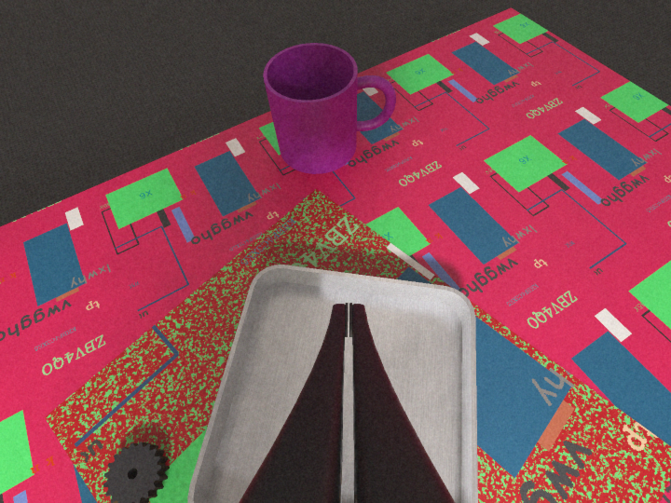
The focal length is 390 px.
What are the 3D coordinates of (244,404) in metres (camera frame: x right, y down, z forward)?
(-0.064, 0.108, 0.272)

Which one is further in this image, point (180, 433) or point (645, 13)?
point (645, 13)

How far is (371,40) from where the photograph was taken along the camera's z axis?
1832 millimetres

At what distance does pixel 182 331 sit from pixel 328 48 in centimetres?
27.4

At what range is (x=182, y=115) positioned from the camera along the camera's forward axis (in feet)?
5.302

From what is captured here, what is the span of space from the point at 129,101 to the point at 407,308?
5.932ft

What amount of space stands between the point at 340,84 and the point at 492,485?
347 millimetres

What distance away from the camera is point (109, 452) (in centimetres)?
26.3

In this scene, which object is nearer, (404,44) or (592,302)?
(592,302)

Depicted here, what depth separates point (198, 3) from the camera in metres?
2.058

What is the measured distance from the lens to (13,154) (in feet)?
5.054

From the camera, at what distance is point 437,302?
30.4 centimetres

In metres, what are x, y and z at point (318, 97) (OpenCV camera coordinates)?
(-0.018, -0.158, 0.395)

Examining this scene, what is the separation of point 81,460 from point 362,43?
6.396 feet

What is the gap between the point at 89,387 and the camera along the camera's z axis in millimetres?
285

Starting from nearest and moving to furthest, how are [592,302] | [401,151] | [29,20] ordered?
[592,302]
[401,151]
[29,20]

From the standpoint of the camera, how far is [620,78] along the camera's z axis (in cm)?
43.5

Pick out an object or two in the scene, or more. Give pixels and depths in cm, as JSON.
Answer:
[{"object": "gear", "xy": [136, 473], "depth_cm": 25.5}, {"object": "mug", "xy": [323, 121], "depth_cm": 32.6}, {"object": "tray", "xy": [287, 350], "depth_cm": 29.0}]
